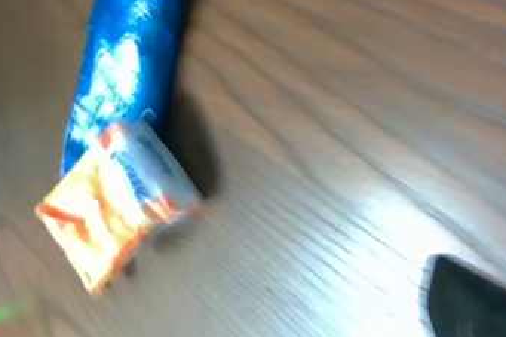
<question>How much do the fingers need to go left or right to get in line with the blue snack packet located at (x=138, y=11)? Tell me briefly.</question>
<answer>I'd say 2.4 cm left.</answer>
<question>The blue snack packet located at (x=138, y=11): how far in front of the fingers, along the direction the hand points? Tell me briefly.</question>
<answer>15.1 cm.</answer>
<question>Teleop check: in the wrist view, should I jog up or down to line up with the blue snack packet located at (x=138, y=11), and how far? Tell me briefly.</question>
<answer>Move 3.1 cm up.</answer>
